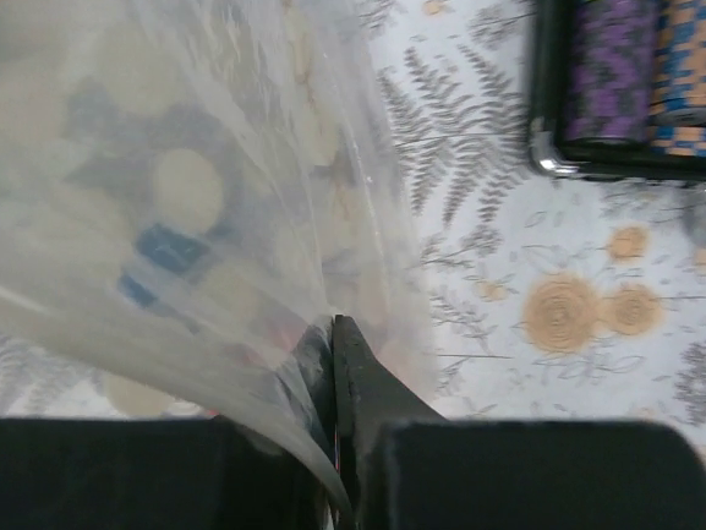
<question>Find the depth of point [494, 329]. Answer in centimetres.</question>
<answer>30.6 cm</answer>
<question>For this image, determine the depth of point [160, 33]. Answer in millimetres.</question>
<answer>288 mm</answer>
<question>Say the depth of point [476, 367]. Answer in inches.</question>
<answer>12.1 in</answer>
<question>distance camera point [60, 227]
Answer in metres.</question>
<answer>0.296 m</answer>
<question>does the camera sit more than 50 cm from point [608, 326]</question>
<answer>No</answer>
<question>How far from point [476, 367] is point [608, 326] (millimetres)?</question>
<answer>80 mm</answer>
